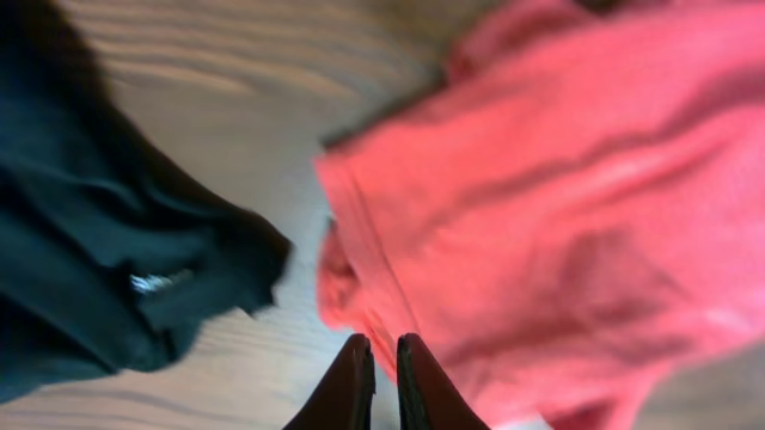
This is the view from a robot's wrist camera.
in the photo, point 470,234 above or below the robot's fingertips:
above
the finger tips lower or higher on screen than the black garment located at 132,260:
lower
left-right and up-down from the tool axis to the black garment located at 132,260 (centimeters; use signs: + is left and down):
16, 6
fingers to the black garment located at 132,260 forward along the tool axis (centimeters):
13
